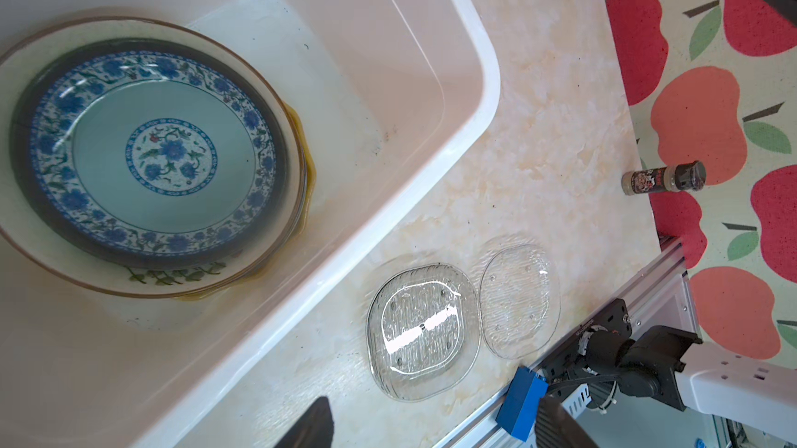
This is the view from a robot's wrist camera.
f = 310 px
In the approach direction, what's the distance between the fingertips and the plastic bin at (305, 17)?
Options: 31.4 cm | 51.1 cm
31.4 cm

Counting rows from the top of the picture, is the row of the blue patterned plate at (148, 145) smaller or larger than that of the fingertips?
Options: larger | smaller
smaller

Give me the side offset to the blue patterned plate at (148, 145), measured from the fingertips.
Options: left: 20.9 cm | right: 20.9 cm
left: 20.9 cm

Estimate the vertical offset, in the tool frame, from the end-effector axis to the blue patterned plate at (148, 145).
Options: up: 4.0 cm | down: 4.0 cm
up: 4.0 cm

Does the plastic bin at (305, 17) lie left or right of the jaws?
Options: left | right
left

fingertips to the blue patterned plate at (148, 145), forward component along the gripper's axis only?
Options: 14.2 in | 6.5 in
6.5 in

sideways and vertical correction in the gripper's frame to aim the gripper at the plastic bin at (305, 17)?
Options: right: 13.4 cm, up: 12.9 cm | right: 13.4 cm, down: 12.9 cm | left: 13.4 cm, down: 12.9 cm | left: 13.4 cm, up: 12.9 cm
left: 13.4 cm, up: 12.9 cm

